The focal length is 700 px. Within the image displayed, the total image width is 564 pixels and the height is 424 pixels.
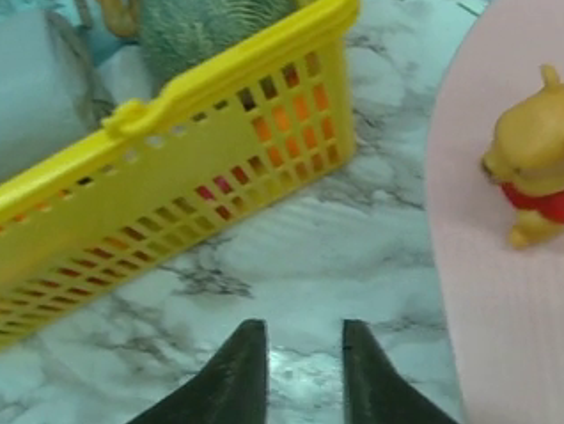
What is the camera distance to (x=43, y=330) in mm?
632

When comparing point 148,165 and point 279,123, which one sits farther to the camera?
point 279,123

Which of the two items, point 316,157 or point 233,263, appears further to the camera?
point 233,263

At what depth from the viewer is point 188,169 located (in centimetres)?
48.2

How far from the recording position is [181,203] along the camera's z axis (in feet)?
1.745

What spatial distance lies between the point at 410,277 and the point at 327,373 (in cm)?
10.2

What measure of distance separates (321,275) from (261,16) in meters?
0.213

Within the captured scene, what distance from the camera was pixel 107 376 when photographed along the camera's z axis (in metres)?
0.601

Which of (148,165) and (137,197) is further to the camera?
(137,197)

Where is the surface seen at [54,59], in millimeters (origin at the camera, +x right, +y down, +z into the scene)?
(-137, -92, 436)

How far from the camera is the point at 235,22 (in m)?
0.488

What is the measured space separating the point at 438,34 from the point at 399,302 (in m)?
0.251

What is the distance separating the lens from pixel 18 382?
0.621 metres

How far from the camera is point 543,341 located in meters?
0.176

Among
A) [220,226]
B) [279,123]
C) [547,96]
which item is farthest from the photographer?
[220,226]

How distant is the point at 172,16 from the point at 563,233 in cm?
36.8

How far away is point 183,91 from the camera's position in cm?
38.1

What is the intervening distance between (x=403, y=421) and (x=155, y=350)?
1.747ft

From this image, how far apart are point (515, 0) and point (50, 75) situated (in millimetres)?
306

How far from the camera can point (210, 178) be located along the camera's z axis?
507 millimetres

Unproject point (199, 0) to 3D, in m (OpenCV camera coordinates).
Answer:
(-0.055, -0.143, 0.485)

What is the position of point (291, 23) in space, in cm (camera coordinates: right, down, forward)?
(0.6, -10.1, 37.9)

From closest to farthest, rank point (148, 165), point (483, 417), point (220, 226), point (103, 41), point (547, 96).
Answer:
point (547, 96) → point (483, 417) → point (148, 165) → point (103, 41) → point (220, 226)
